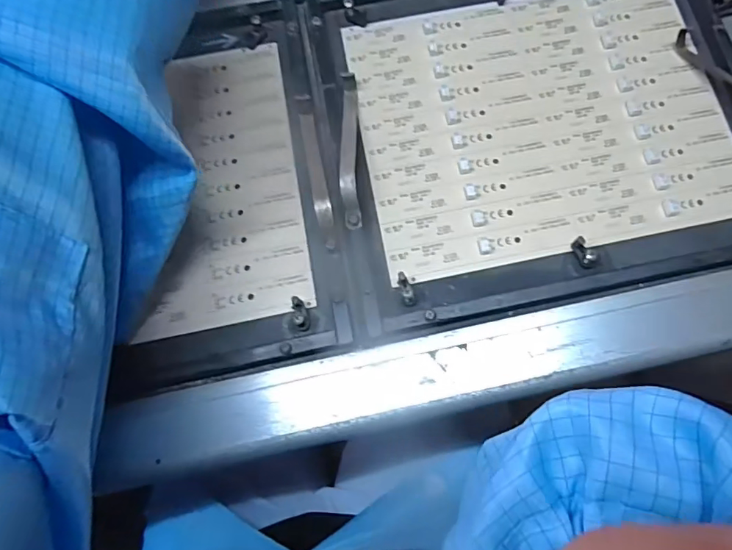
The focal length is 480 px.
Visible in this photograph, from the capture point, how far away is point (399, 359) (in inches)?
11.63

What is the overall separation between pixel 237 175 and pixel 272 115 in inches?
2.07

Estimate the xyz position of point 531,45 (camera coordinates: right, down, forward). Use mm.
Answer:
(127, -174, 353)

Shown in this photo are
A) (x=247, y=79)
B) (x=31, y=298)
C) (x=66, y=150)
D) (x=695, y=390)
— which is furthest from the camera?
(x=695, y=390)

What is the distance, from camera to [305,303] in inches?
12.63

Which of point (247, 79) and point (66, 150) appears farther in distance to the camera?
point (247, 79)

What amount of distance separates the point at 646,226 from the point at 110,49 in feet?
1.039

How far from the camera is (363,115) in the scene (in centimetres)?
35.2

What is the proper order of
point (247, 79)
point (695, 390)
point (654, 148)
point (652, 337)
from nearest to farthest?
point (652, 337), point (654, 148), point (247, 79), point (695, 390)

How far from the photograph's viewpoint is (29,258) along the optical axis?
205 millimetres

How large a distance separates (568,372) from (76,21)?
11.83 inches

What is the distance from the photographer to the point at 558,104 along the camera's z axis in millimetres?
338

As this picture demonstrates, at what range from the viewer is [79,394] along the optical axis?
0.702 ft

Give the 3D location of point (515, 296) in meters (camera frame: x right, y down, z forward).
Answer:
(0.097, 0.014, 0.299)

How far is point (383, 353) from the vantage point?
0.300 metres

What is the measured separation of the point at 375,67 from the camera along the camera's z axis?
1.196 feet

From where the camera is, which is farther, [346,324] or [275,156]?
[275,156]

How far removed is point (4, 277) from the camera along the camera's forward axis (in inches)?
7.66

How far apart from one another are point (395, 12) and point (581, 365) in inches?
11.57

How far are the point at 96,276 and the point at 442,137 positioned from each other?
22.8 centimetres

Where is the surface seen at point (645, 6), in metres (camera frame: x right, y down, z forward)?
(0.218, -0.208, 0.349)

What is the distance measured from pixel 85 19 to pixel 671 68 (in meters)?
0.365

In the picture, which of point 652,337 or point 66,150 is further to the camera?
point 652,337
